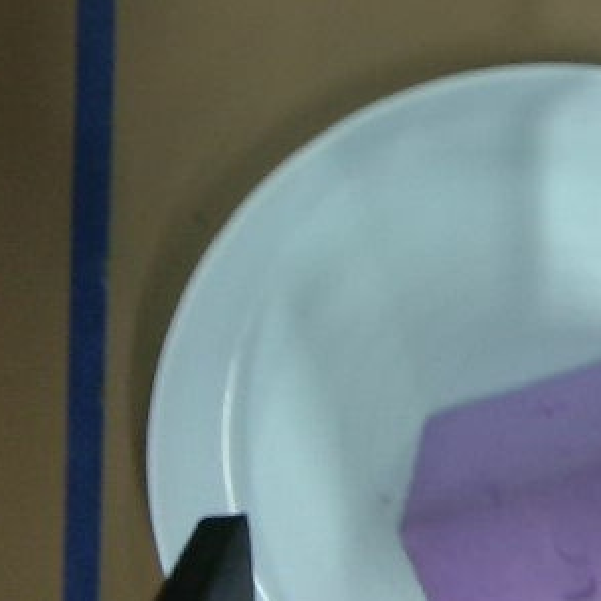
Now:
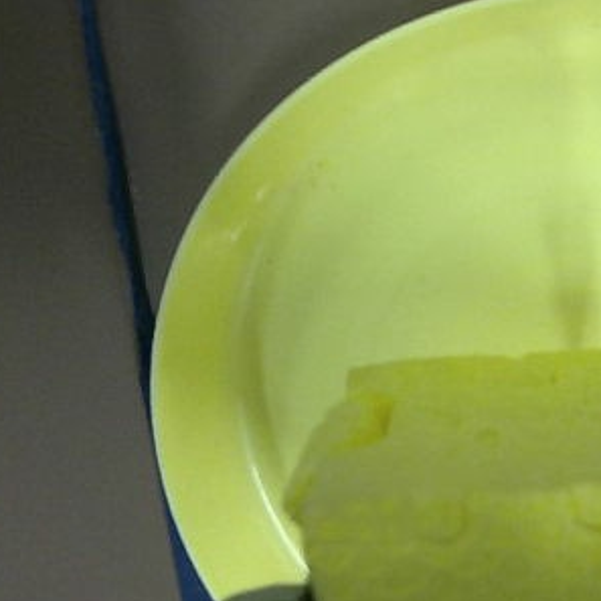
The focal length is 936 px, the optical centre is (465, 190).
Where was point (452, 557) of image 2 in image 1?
out of view
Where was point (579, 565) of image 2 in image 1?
out of view
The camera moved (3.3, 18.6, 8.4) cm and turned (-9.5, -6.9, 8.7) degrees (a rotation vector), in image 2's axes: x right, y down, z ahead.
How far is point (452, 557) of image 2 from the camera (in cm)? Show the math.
Match in image 1: out of view, so can't triangulate
Estimated depth ≈ 11.1 cm
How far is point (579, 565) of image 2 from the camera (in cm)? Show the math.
Match in image 1: out of view, so can't triangulate
Estimated depth ≈ 11.1 cm
